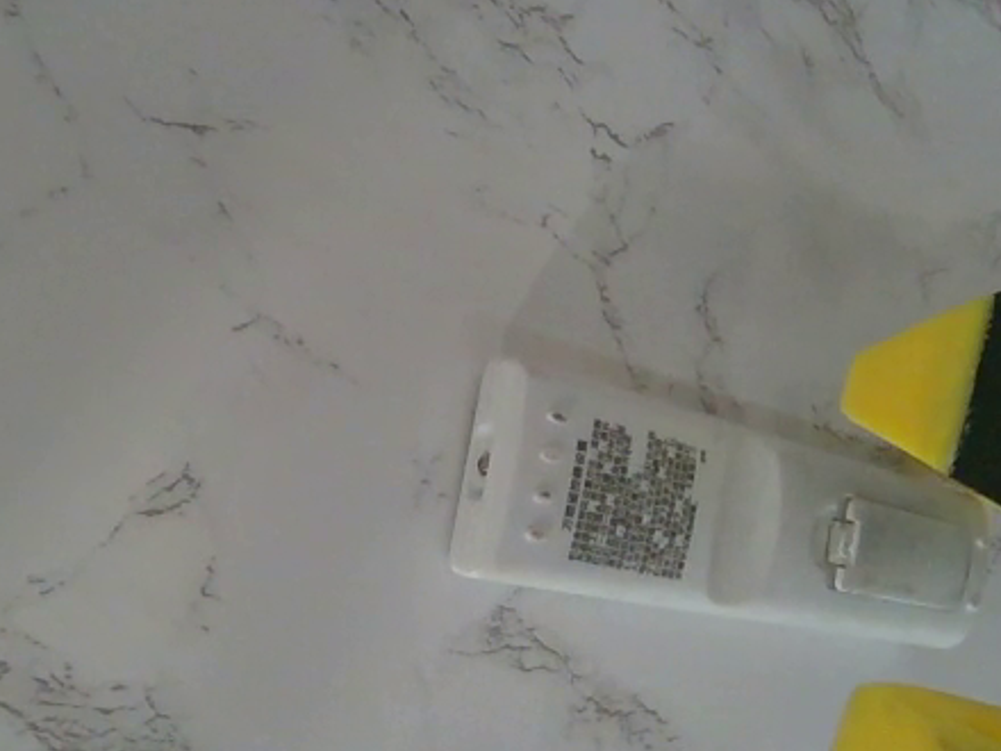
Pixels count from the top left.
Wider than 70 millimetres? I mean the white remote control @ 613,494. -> No
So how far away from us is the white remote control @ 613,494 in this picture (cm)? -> The depth is 20.2 centimetres.
